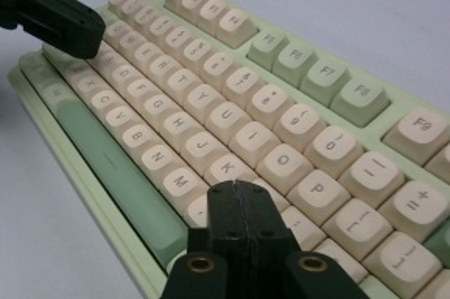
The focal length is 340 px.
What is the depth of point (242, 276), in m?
0.074
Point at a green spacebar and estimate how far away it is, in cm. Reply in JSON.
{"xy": [161, 228], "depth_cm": 13.9}
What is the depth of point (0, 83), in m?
0.269
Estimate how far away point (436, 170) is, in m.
0.126
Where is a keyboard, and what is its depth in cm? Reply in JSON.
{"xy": [210, 100], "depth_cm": 16.8}
